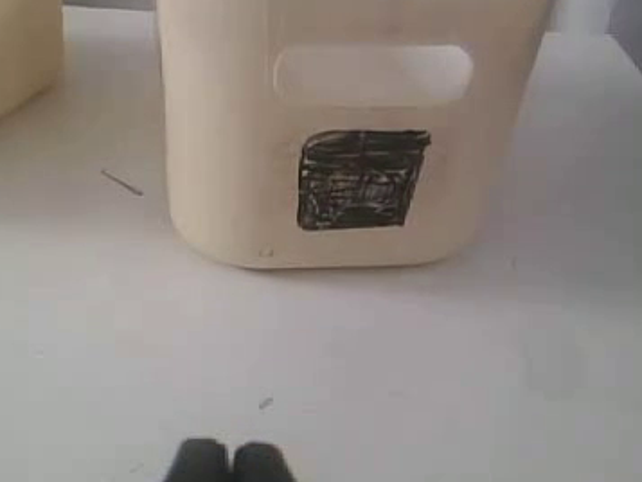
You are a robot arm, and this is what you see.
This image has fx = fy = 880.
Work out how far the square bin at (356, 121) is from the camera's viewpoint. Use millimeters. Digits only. 380
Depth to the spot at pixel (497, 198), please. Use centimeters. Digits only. 53.4
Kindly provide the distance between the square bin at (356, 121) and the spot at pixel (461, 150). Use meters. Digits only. 0.050
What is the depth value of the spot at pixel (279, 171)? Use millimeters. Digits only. 396
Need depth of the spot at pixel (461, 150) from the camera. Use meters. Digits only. 0.397
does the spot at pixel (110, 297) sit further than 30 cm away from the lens yes
